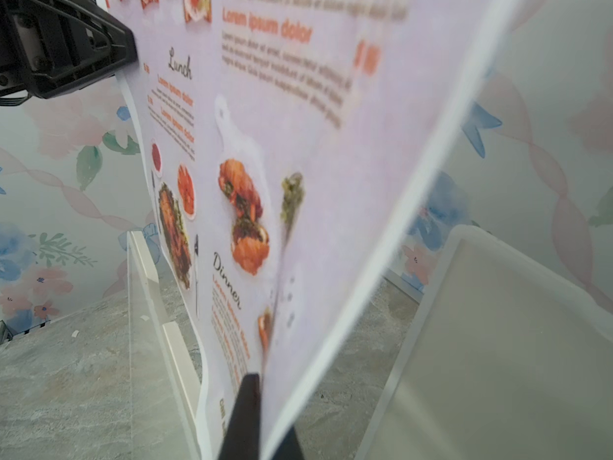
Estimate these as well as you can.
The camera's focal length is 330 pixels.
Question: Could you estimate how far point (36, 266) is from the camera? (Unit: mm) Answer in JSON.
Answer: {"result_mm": 636}

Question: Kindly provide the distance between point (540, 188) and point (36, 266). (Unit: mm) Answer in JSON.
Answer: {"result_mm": 870}

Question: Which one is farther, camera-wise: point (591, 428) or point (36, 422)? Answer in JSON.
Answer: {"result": "point (36, 422)"}

